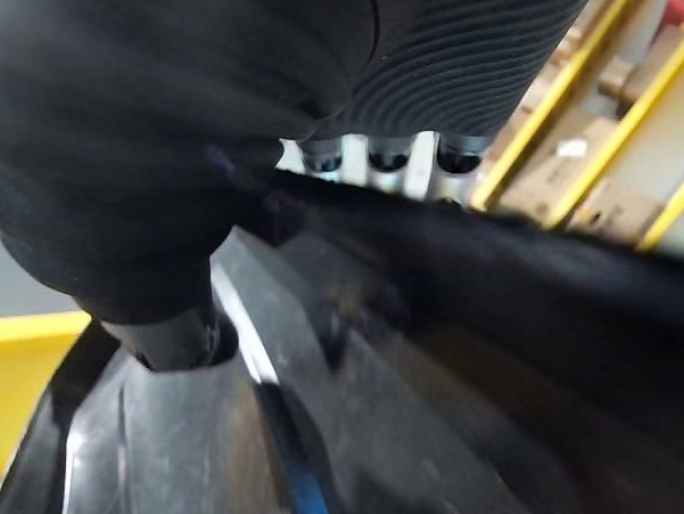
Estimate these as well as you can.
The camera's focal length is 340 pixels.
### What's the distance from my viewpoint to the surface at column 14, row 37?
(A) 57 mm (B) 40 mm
(A) 57 mm

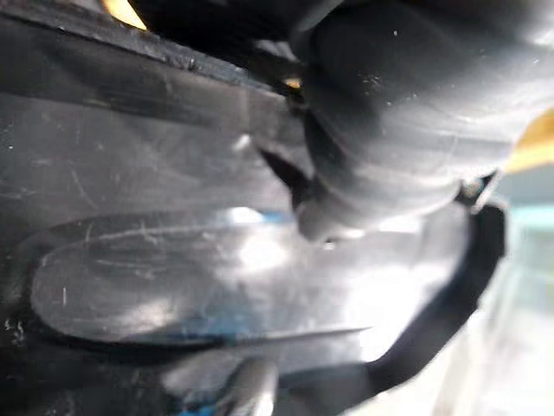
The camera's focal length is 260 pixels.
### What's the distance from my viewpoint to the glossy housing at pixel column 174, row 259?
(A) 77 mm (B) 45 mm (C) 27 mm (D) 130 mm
(D) 130 mm

